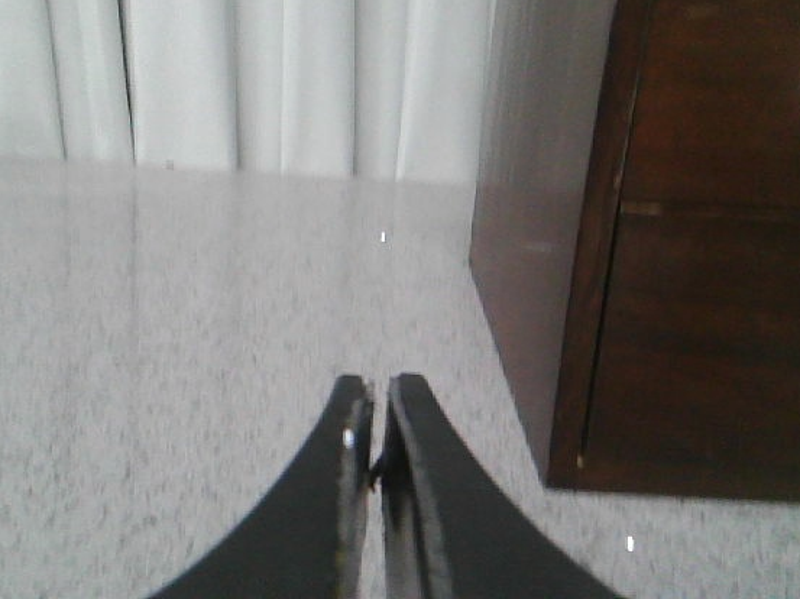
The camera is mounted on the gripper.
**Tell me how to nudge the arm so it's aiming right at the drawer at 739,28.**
4.7 inches right / 1.9 inches up

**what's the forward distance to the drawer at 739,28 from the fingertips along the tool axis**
5.6 inches

